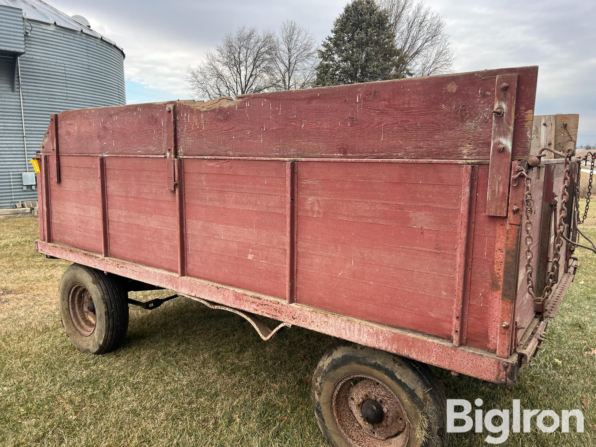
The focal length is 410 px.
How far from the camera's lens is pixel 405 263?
2309mm

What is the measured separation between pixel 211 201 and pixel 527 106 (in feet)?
7.28

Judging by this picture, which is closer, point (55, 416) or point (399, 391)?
point (399, 391)

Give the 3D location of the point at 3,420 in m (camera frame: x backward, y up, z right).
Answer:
(-3.30, -1.59, -2.38)

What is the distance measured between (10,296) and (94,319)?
2.88 meters

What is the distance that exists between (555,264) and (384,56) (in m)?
25.7

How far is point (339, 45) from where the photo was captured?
25.4 meters

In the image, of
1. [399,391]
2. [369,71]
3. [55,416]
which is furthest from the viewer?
[369,71]

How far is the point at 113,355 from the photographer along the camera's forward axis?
172 inches

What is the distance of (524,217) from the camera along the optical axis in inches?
80.7

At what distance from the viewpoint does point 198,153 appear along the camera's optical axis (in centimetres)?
323

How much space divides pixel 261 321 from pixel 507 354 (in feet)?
5.84

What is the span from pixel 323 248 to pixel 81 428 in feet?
7.90

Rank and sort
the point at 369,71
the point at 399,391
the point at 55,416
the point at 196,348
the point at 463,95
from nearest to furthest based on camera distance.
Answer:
the point at 463,95 → the point at 399,391 → the point at 55,416 → the point at 196,348 → the point at 369,71

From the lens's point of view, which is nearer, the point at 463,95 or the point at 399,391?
the point at 463,95

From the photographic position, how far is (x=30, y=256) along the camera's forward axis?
8836mm

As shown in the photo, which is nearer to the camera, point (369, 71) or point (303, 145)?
point (303, 145)

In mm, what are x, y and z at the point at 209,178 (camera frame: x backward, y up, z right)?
(-3205, 349, -697)

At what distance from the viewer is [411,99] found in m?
2.20

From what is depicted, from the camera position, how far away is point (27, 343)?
183 inches

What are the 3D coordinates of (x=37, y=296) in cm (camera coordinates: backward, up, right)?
(-646, -115, -412)

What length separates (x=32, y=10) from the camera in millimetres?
14969

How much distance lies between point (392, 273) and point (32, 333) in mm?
4684
